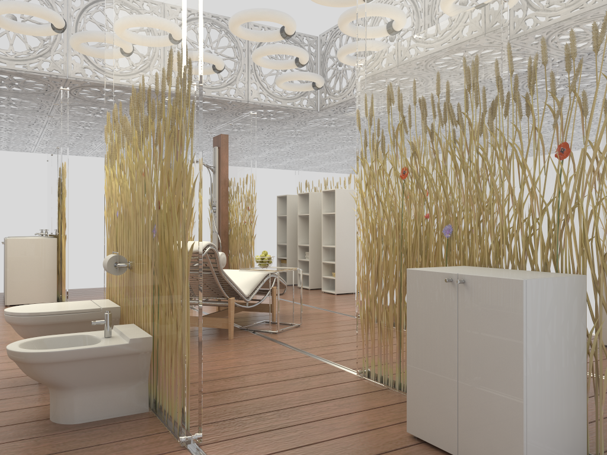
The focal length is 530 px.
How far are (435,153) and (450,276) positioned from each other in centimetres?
82

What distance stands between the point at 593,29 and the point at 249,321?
393cm

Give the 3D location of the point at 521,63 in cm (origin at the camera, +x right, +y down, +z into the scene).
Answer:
(92, -69, 221)

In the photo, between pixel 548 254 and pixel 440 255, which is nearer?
pixel 548 254

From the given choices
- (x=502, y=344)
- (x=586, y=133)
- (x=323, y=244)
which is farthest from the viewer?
(x=323, y=244)

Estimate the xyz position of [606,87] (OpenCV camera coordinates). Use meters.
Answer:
(1.10, -0.51, 1.91)

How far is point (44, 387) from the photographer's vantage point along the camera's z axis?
9.82 feet

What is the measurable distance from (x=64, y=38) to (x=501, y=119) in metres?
6.06

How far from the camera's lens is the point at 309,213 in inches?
311

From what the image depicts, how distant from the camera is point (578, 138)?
2.00 meters

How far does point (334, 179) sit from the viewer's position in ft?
26.0

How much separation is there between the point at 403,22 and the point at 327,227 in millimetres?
4891

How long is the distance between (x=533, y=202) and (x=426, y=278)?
1.77 ft

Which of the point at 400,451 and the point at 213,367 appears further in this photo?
the point at 213,367

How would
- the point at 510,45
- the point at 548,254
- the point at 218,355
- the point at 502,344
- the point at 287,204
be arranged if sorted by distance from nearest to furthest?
the point at 502,344
the point at 548,254
the point at 510,45
the point at 218,355
the point at 287,204

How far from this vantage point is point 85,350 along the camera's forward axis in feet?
7.80

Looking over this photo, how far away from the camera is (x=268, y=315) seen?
18.2 feet

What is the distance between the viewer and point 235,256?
8030 millimetres

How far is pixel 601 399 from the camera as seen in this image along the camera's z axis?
1.92 meters

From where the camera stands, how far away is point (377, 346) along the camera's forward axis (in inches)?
120

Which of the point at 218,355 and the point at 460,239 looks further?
the point at 218,355

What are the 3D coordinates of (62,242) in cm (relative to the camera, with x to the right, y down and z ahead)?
(-291, 18, 636)

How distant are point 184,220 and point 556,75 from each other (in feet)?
5.24
